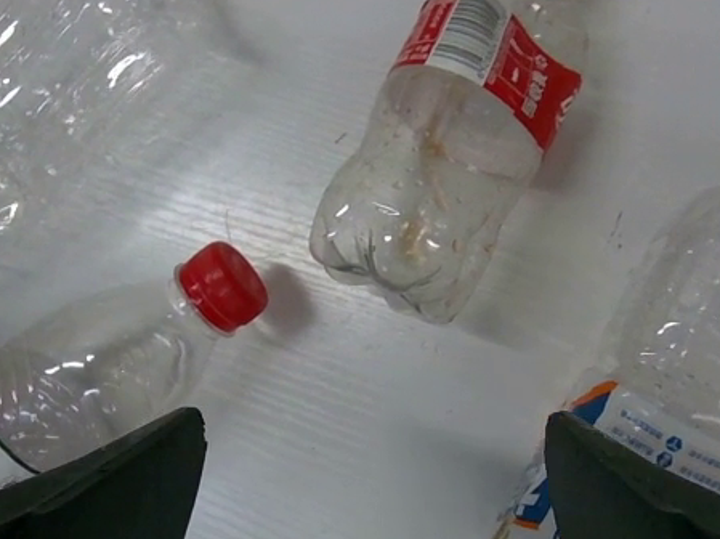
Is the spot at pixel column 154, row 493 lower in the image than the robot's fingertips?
yes
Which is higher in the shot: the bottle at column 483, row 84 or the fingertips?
the bottle at column 483, row 84
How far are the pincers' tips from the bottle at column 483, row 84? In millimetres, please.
111 mm
